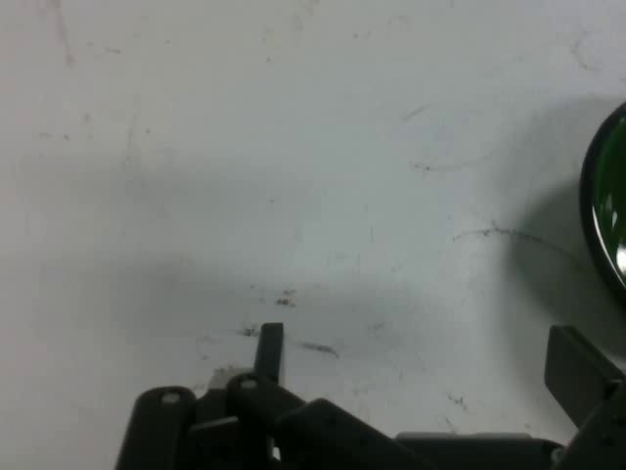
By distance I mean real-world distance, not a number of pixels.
Tell me how far it is between the spot at pixel (96, 238) and the spot at pixel (160, 88). Reply in plain English.
As the crow flies, the spot at pixel (96, 238) to the spot at pixel (160, 88) is 89 millimetres.
depth of the spot at pixel (87, 50)
Reply in plain English.
From the viewpoint of this photo, the spot at pixel (87, 50) is 324 millimetres away.
Measure the spot at pixel (160, 119) to the spot at pixel (87, 50), straight line. Reply in plain English.
In the real scene, the spot at pixel (160, 119) and the spot at pixel (87, 50) are separated by 61 millimetres, point to point.
What's the depth of the spot at pixel (160, 119) in this frame? Reply in plain English.
The distance from the camera to the spot at pixel (160, 119) is 308 millimetres.
depth from camera for the spot at pixel (96, 238)
Reply in plain English.
Along the camera's viewing axis, the spot at pixel (96, 238) is 283 millimetres out.
Give me the depth of the spot at pixel (160, 88). Reply in plain English.
The spot at pixel (160, 88) lies at roughly 316 millimetres from the camera.
